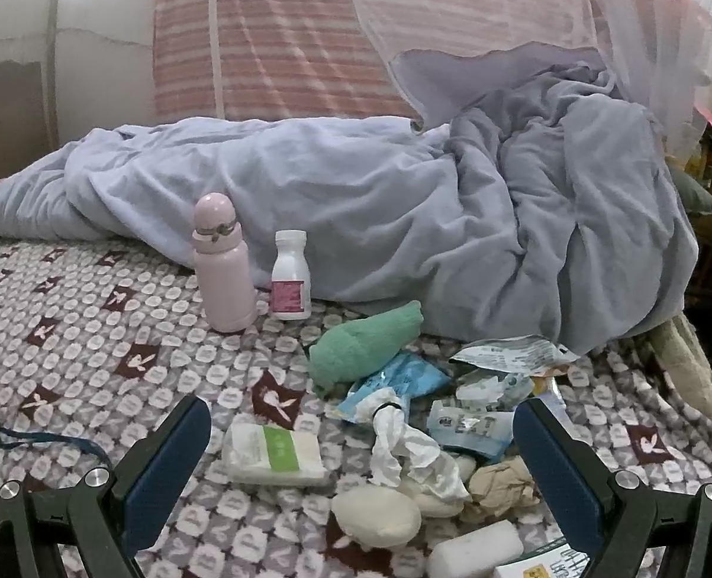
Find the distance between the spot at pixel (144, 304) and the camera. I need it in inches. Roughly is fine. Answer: 18
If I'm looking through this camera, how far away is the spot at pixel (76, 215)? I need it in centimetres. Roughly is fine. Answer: 59
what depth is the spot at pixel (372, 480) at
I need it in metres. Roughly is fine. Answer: 0.23
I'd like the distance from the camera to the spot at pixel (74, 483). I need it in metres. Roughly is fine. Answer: 0.21
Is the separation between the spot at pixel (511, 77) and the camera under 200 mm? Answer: no
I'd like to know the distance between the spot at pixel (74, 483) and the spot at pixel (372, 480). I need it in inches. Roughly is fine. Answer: 10
